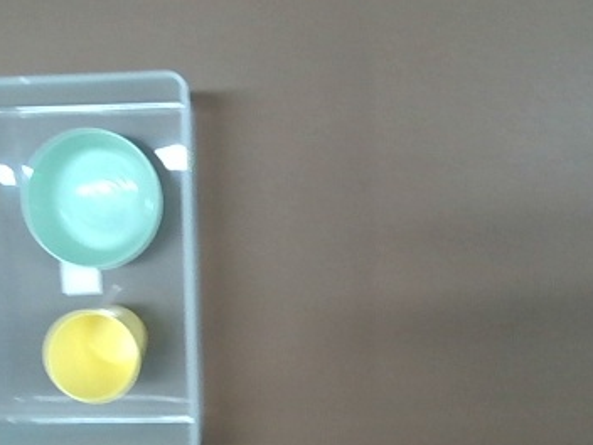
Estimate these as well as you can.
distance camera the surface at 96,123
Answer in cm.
About 59.9 cm

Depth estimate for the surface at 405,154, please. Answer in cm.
About 60.2 cm

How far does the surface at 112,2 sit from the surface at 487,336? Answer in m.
About 0.461 m

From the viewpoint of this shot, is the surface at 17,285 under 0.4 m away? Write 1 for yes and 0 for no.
0

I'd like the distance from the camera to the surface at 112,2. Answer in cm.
About 59.2 cm

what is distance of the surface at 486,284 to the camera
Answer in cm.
About 60.9 cm

